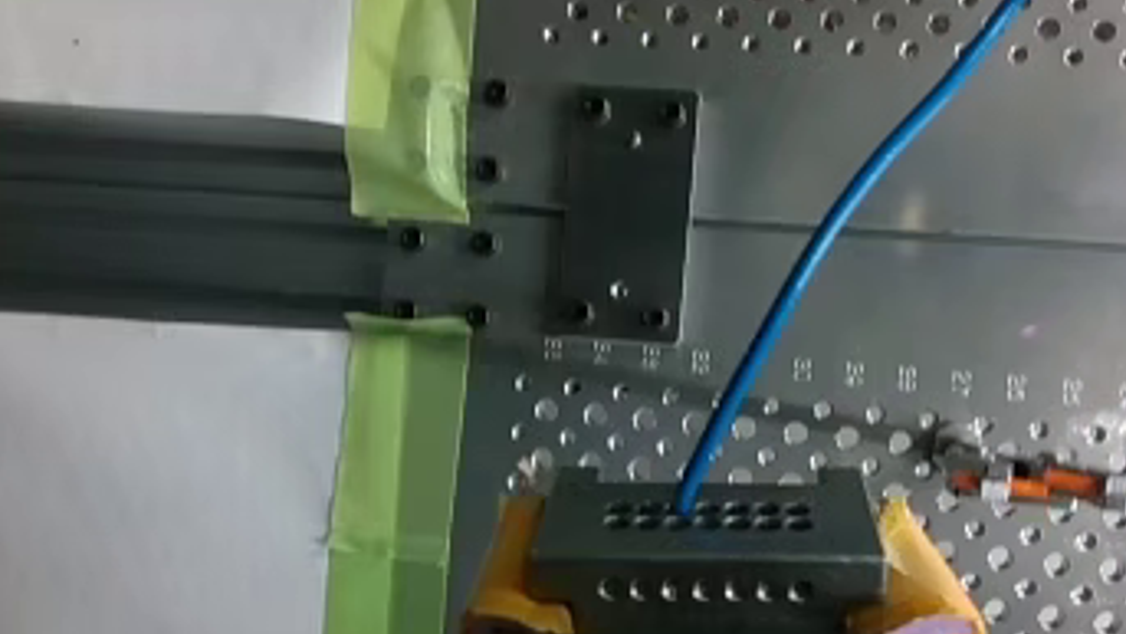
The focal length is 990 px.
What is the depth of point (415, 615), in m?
0.40
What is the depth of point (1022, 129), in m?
0.37
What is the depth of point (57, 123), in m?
0.43
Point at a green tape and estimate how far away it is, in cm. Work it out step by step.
Location: (405, 382)
Opposite edges: (333, 533), (448, 544)
Size in the image = sqrt((448 - 333)^2 + (544 - 533)^2) = 116 px
Actual size ≈ 4.8 cm
Depth = focal length * actual size / size in the image = 990 * 4.8 / 116 = 41.0 cm
